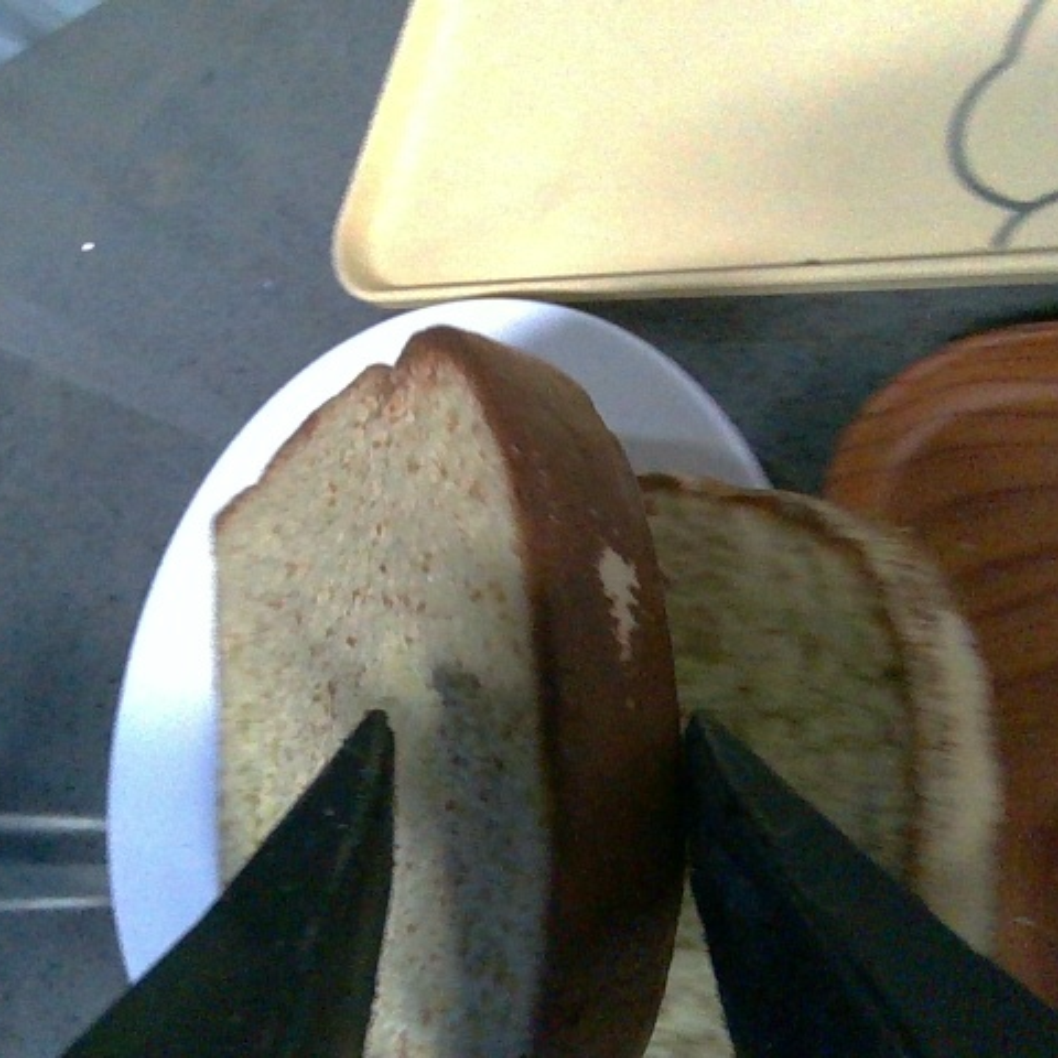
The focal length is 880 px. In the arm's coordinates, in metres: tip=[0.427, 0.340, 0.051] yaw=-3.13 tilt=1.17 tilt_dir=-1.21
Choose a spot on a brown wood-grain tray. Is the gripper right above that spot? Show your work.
Brown wood-grain tray: pixel (1015, 450)
Where the gripper would land: (532, 736)
Gap right in the image ≈ 0.053 m
Gap up in the image ≈ 0.061 m
Image right, in the arm's axes = (cos(yaw), sin(yaw)) = (cos(-3.13), sin(-3.13)) = (-1.000, -0.012)
Image up, in the arm's axes = (-sin(yaw), cos(yaw)) = (0.012, -1.000)
Move = gap right × image right + gap up × image up = 0.053 × (-1.000, -0.012) + 0.061 × (0.012, -1.000) = (-0.052, -0.062) m
Target = tip + move = (0.427, 0.340) + (-0.052, -0.062) = (0.375, 0.278) m
Length of the move = √((-0.052)² + (-0.062)²) = 0.081 m
Lined up (within 0.02 m)? 0.081 ≥ 0.02, so no
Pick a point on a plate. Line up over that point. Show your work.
Plate: pixel (162, 838)
Where the gripper would land: (532, 736)
Gap right in the image ≈ -0.172 m
Gap up in the image ≈ 0.019 m (as if seen from straight overhead; perspective puts the point's pixel below the landing spot)
Image right, in the arm's axes = (cos(yaw), sin(yaw)) = (cos(-3.13), sin(-3.13)) = (-1.000, -0.012)
Image up, in the arm's axes = (-sin(yaw), cos(yaw)) = (0.012, -1.000)
Move = gap right × image right + gap up × image up = -0.172 × (-1.000, -0.012) + 0.019 × (0.012, -1.000) = (0.172, -0.017) m
Target = tip + move = (0.427, 0.340) + (0.172, -0.017) = (0.599, 0.323) m
Length of the move = √(0.172² + (-0.017)²) = 0.173 m
Lined up before moving (within 0.02 m)? 0.173 ≥ 0.02, so no
